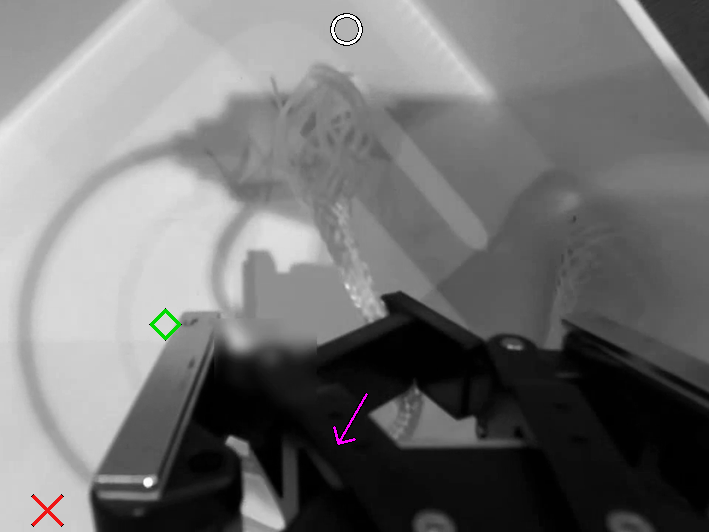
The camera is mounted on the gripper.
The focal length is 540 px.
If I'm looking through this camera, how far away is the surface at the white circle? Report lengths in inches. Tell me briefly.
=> Roughly 8.9 inches.
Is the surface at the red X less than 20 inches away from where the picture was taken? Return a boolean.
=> True
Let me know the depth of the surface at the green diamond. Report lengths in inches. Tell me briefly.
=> 9.4 inches.
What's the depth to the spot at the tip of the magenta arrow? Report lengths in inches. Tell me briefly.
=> The depth is 3.4 inches.
